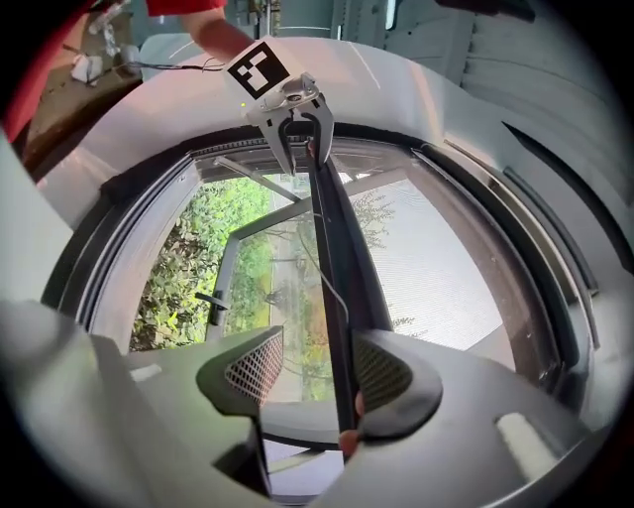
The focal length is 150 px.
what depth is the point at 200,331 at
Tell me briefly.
45.4 cm or so.
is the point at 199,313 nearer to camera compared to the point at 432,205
no
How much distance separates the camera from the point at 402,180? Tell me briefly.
Depth: 46.6 cm.
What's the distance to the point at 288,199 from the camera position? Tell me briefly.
I'd say 53.4 cm.
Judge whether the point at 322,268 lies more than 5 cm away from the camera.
yes
